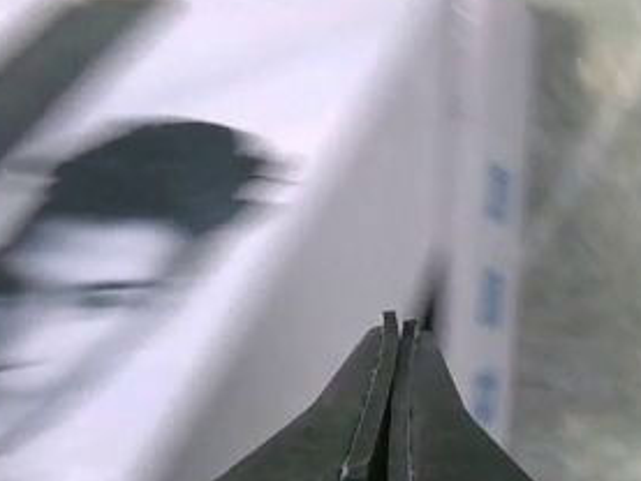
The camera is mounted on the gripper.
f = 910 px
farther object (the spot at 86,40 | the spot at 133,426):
The spot at 86,40.
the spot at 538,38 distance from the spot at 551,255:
2.7 inches.
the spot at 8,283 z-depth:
7.0 inches.
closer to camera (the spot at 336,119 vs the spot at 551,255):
The spot at 336,119.
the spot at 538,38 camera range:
11.0 inches.
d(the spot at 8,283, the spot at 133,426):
1.9 inches.
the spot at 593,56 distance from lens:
10.7 inches.
